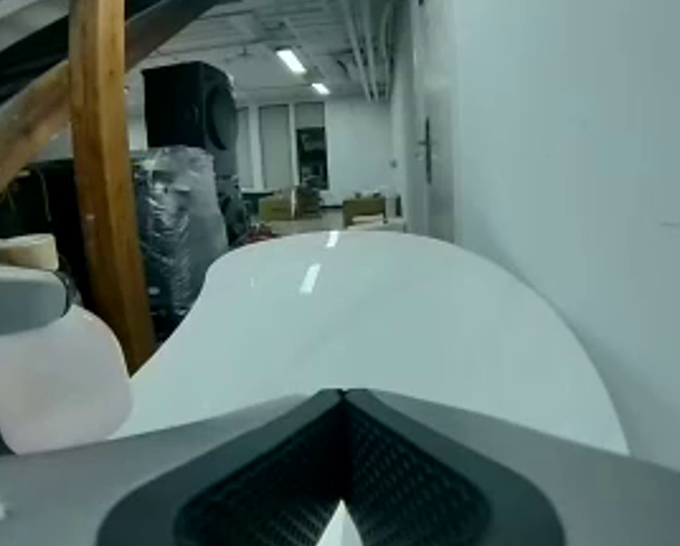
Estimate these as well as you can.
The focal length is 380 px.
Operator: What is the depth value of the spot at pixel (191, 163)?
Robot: 178.4 centimetres from the camera.
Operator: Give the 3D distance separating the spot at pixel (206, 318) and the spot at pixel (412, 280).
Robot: Approximately 34.8 centimetres.
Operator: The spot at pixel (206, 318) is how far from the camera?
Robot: Estimated at 57.2 centimetres.
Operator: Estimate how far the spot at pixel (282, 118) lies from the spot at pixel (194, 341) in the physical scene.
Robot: 385.5 centimetres
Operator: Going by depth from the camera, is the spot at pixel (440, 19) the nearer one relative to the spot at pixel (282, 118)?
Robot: yes
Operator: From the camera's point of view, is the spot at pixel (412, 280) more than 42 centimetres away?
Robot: yes
